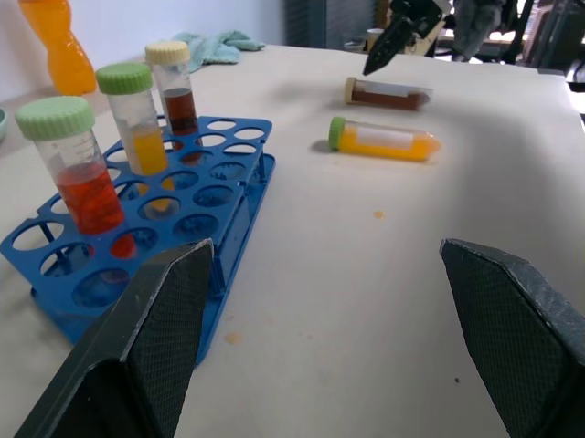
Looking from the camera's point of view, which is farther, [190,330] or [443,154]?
[443,154]

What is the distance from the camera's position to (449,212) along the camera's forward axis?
29.6 cm

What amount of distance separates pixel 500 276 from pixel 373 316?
0.149 meters

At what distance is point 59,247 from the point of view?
207 millimetres

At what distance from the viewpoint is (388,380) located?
181mm

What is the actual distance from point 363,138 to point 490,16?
0.215 metres

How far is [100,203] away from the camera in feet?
0.690

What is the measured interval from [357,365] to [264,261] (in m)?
0.098

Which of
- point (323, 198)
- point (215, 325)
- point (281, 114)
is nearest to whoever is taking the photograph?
point (215, 325)

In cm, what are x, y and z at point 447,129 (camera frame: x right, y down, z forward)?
(18.4, -11.0, 42.6)

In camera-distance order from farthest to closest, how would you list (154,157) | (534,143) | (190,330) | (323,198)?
1. (534,143)
2. (323,198)
3. (154,157)
4. (190,330)

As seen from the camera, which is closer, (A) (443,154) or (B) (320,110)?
(A) (443,154)

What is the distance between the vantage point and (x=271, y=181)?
0.341 metres

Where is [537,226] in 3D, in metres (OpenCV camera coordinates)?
(0.191, 0.004, 0.278)

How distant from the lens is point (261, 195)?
31.7 cm

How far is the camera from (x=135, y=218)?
0.227 meters

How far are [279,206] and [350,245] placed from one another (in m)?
0.075

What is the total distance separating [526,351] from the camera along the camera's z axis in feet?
0.213

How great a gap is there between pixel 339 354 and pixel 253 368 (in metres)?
0.046

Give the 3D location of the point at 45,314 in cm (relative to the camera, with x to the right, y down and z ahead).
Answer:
(-15.3, 5.8, 22.1)

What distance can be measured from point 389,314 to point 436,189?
15.6 cm

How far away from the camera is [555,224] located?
0.281 meters

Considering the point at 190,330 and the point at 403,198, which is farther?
the point at 403,198
